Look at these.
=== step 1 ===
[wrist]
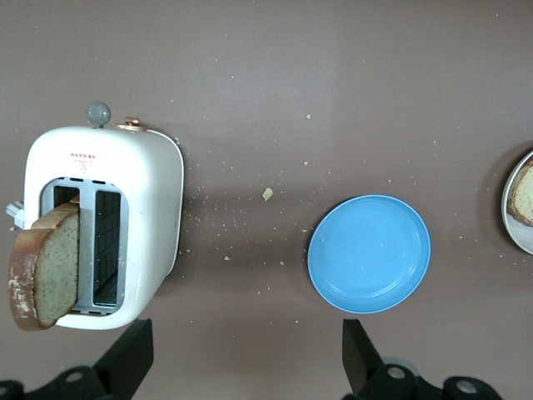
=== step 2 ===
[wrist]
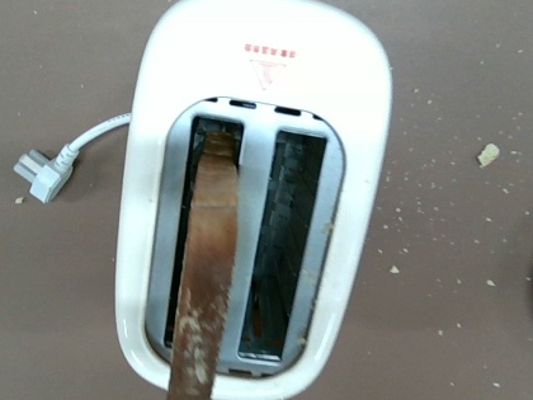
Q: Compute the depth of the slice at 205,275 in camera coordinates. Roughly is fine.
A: 18 cm.
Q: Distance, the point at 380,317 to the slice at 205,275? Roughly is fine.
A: Close to 31 cm.
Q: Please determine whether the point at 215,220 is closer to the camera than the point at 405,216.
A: yes
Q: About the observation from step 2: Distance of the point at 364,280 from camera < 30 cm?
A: no
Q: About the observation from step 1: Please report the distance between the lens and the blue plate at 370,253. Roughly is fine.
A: Around 53 cm.
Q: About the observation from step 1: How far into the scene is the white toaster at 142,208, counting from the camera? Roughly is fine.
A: The depth is 33 cm.
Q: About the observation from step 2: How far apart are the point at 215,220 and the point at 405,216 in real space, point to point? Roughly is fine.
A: My estimate is 28 cm.
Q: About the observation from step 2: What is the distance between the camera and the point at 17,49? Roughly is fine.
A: Approximately 38 cm.
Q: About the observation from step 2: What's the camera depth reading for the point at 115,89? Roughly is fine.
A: 39 cm or so.
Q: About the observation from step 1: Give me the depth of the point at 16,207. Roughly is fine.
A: 46 cm.
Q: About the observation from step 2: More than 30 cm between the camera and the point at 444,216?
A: yes
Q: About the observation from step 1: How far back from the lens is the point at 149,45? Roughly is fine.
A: Estimated at 45 cm.
